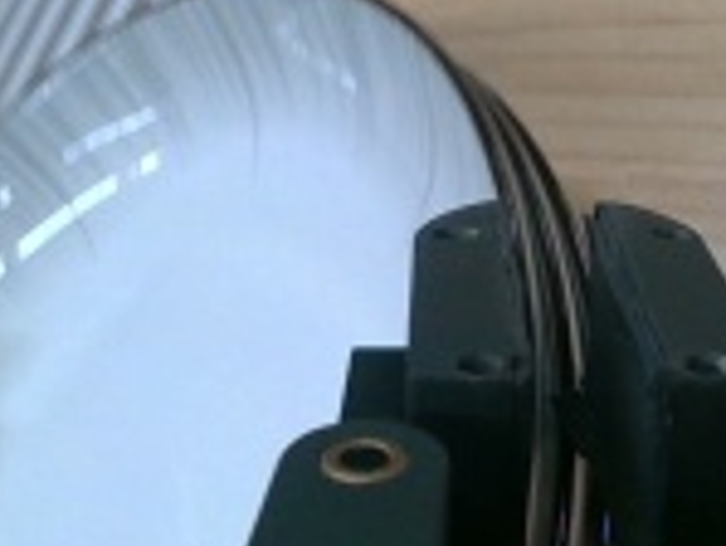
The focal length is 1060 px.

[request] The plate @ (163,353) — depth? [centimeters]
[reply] 19.5
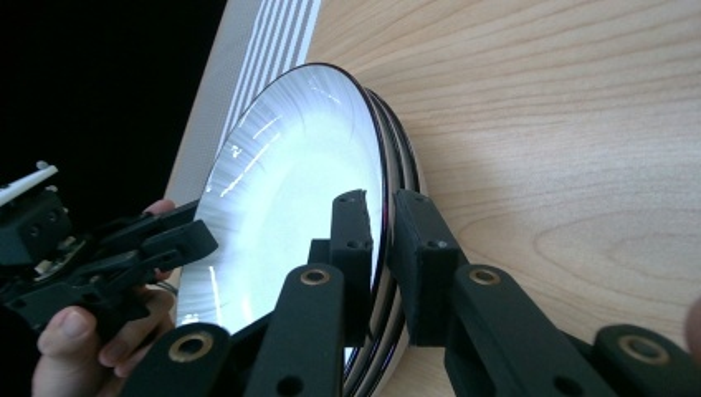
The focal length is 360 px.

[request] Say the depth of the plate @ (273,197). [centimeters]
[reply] 23.1
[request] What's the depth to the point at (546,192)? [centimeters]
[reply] 12.6
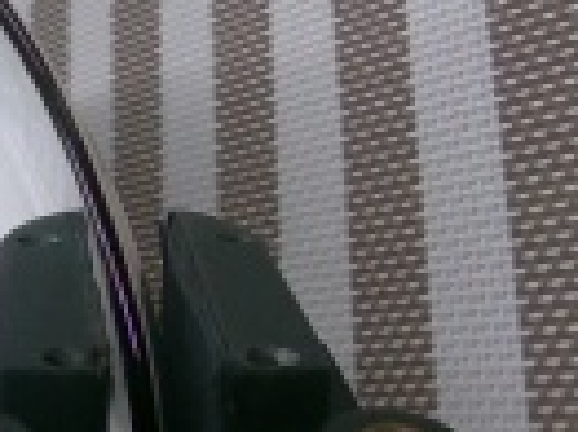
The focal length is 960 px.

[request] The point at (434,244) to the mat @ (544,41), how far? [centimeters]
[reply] 2.9
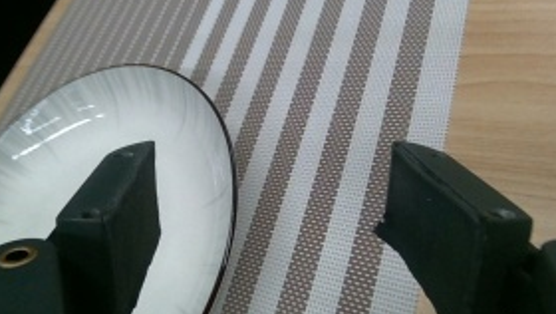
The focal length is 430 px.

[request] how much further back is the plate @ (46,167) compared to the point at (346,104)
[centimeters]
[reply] 4.2
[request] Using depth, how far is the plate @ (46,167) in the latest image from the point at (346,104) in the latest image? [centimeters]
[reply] 17.6
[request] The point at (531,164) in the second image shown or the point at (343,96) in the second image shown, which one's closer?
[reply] point at (531,164) in the second image shown
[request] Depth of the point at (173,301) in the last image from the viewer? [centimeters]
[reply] 18.6
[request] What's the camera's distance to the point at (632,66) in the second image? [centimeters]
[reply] 11.6
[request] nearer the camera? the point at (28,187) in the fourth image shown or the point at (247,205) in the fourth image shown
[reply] point at (247,205) in the fourth image shown
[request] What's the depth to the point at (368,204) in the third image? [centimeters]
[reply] 14.3
